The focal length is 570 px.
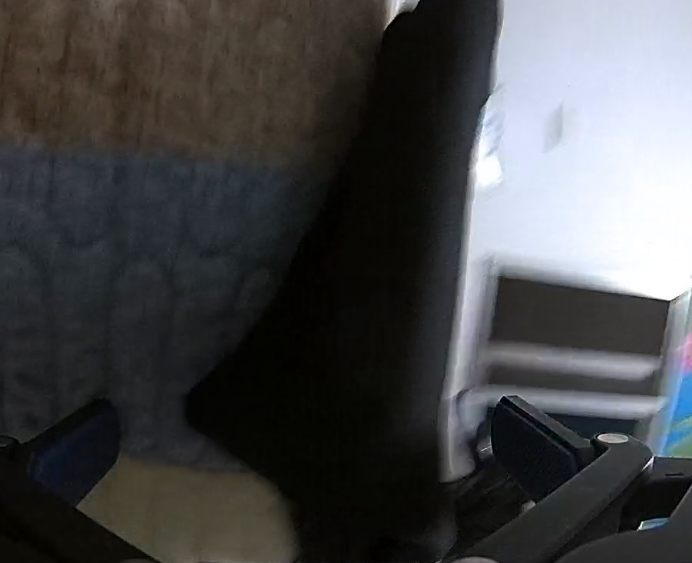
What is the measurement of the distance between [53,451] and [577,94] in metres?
2.45

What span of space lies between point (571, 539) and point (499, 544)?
12 millimetres

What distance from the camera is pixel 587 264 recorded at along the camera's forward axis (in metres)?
2.28

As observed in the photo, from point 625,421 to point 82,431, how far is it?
2.63 metres

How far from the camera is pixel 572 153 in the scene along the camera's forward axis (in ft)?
7.24

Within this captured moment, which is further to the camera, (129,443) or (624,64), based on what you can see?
(624,64)

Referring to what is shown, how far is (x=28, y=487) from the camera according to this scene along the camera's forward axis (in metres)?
0.07

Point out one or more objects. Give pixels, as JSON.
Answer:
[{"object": "knitted blanket", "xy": [99, 9]}]

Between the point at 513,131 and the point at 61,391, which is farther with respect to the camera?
the point at 513,131

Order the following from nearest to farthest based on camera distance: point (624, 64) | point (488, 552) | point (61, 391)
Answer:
point (488, 552) → point (61, 391) → point (624, 64)

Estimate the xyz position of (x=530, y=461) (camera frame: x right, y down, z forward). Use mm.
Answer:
(42, 40, 120)

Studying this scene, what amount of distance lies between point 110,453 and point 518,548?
96mm

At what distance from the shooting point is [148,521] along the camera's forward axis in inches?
5.34

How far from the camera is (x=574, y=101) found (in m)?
2.17

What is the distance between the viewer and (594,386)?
2297 millimetres

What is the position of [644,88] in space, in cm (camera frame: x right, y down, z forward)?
(131.0, -81.9, 214.2)

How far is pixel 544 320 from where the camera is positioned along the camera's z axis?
91.58 inches

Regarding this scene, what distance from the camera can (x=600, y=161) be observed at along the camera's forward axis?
220.6cm
